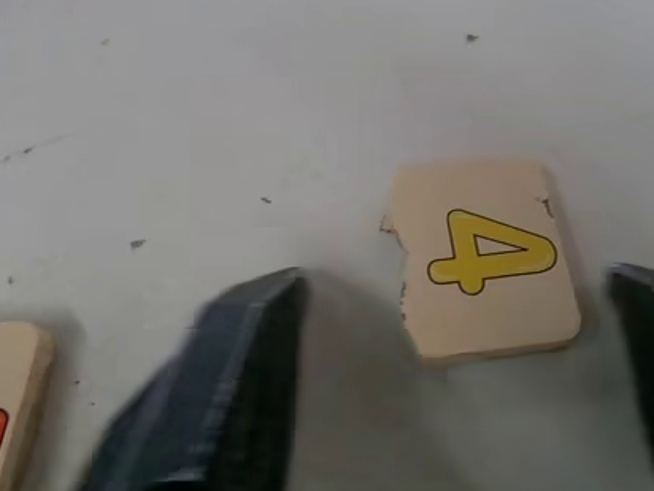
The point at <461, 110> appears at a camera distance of 11.5 centimetres.
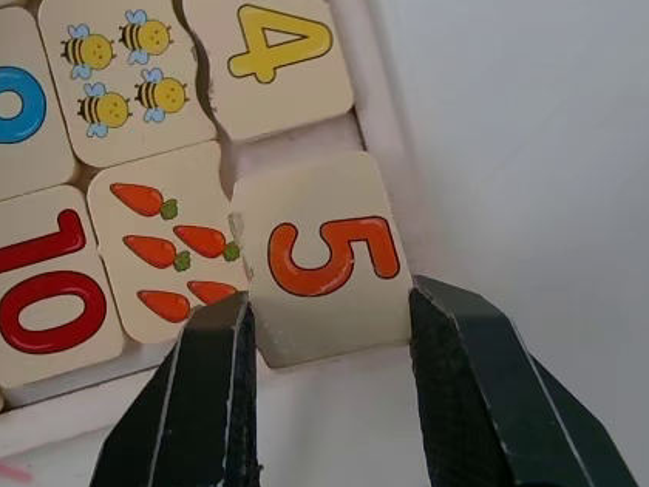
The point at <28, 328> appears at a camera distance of 11.2 centimetres.
